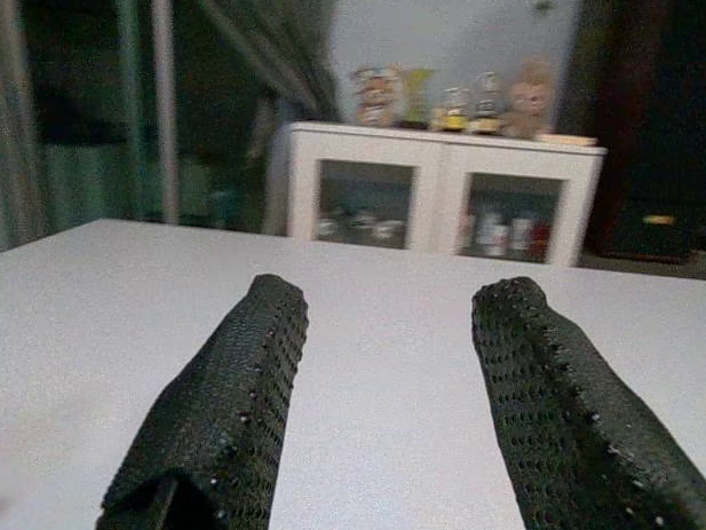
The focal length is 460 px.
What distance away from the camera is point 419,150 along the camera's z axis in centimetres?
94.1

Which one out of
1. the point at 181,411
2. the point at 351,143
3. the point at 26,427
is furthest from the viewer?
the point at 351,143

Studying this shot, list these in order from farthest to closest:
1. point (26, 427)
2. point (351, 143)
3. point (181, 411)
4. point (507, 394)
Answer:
point (351, 143)
point (26, 427)
point (507, 394)
point (181, 411)

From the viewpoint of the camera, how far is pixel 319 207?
1019 mm

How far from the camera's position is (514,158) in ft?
3.083

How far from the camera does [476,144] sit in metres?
0.934

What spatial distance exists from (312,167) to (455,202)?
309 mm

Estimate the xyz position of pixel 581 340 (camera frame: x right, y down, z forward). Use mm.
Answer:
(37, 12, 74)

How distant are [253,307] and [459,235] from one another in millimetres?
955

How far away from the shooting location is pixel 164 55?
120.8 cm

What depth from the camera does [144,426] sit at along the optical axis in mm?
62

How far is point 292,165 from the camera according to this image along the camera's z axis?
3.142 feet

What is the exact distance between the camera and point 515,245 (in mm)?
1056

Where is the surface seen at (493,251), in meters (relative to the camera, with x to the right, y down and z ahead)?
(0.315, -0.031, 1.033)

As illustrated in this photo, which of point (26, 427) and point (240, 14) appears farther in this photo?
point (240, 14)

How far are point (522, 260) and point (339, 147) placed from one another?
0.477m

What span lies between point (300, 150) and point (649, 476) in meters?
0.938

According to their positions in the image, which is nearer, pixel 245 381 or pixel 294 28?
pixel 245 381

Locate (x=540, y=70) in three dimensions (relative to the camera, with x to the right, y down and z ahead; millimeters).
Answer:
(450, -467, 1093)

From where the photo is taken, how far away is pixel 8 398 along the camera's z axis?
1.005 feet

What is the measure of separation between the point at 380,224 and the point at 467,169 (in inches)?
9.13

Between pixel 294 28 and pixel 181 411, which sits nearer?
pixel 181 411

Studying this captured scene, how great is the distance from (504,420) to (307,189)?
0.914m
